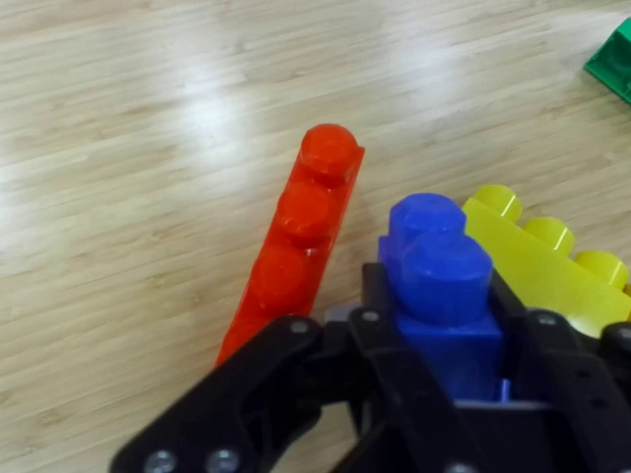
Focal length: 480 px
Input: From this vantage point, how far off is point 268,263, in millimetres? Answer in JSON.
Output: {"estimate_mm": 195}
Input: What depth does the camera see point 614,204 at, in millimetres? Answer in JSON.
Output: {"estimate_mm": 271}
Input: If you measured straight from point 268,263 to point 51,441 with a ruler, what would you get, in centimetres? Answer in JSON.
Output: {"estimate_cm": 13.5}
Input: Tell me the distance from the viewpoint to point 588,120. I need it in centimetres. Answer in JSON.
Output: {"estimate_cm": 28.8}
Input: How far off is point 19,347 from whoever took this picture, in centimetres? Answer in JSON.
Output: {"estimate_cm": 23.9}
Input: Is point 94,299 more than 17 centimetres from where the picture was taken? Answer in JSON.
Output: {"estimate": true}
